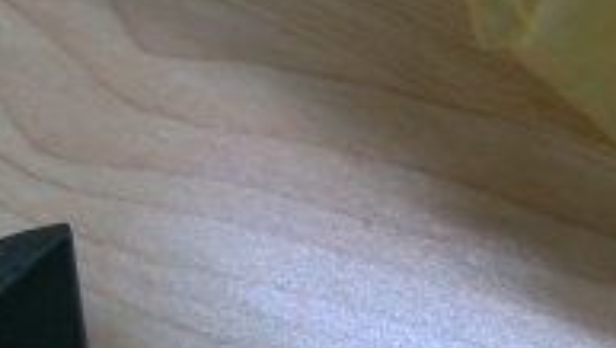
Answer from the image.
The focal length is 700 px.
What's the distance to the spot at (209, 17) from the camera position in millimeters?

130 millimetres

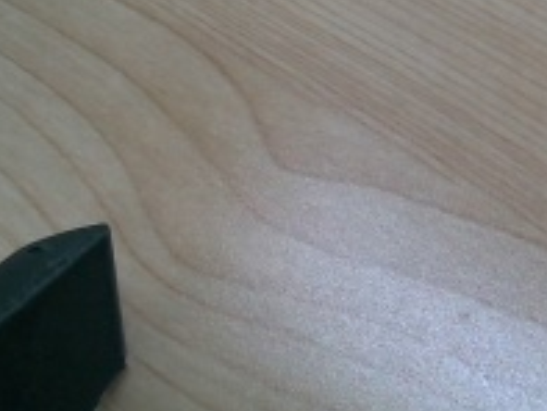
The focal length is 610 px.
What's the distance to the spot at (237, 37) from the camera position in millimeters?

128 millimetres

